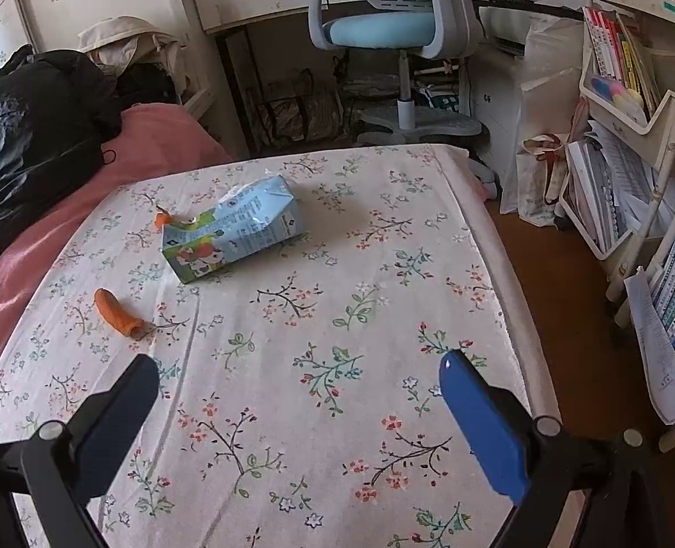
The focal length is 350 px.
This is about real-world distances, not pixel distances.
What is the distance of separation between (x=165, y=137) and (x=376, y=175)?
469mm

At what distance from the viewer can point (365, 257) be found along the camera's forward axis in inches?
11.29

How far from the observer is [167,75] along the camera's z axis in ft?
2.67

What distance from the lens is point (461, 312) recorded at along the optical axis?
0.23 metres

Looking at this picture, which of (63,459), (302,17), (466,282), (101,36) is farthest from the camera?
(302,17)

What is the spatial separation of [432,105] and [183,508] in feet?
4.59

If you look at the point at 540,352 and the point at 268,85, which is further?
the point at 268,85

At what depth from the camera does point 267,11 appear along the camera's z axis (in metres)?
0.82

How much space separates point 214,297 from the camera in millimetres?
277

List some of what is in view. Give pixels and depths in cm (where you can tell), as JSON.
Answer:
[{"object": "carton", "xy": [232, 229], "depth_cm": 27.9}, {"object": "small scrap", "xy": [161, 219]}]

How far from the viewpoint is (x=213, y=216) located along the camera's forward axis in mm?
300

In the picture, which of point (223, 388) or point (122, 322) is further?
point (122, 322)

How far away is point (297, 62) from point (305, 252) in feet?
4.72

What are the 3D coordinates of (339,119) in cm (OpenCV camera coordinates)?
(1.9, -62.4, 131.1)

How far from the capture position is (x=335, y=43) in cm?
70.4

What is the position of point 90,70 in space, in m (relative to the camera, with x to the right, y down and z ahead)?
(-0.523, -0.445, 0.511)

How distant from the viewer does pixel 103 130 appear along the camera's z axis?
0.48 meters

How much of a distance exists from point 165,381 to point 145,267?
0.467ft
